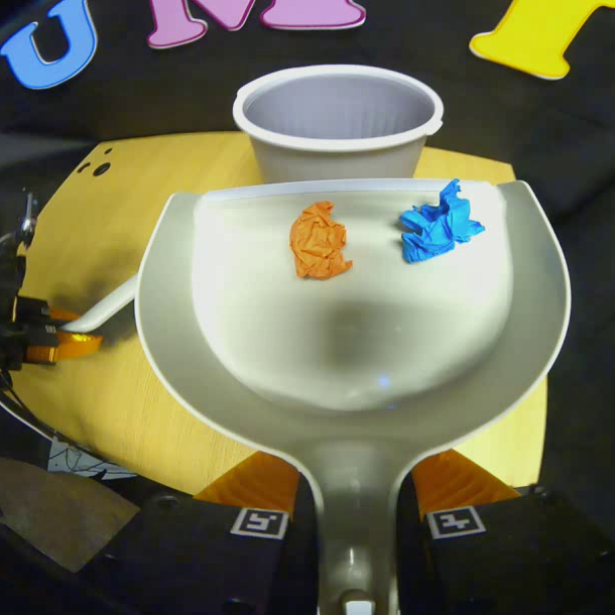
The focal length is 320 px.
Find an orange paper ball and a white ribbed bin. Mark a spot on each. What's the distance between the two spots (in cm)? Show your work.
Orange paper ball: at (319, 240), depth ≈ 17.8 cm
White ribbed bin: at (338, 120), depth ≈ 42.4 cm
Gap in the image plane ≈ 25.7 cm
Depth gap = 42.4 - 17.8 = 24.6 cm
Total distance = sqrt(gap in the image plane^2 + depth gap^2) = sqrt(25.7^2 + 24.6^2) = 35.6 cm
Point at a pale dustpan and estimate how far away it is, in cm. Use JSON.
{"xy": [353, 342], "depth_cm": 16.6}
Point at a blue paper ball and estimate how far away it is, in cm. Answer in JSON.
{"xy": [440, 224], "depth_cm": 16.9}
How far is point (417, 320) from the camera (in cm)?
16.9
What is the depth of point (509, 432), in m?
0.369
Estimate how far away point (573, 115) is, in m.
0.386
